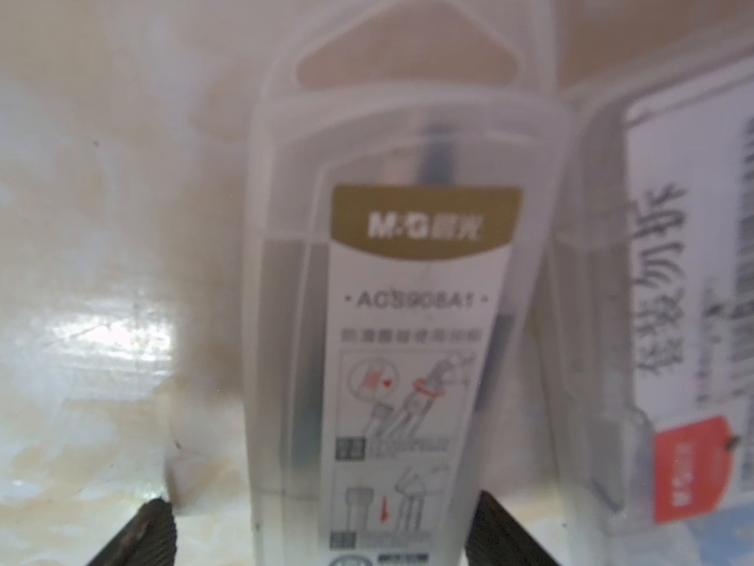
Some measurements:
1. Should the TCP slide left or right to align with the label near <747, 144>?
right
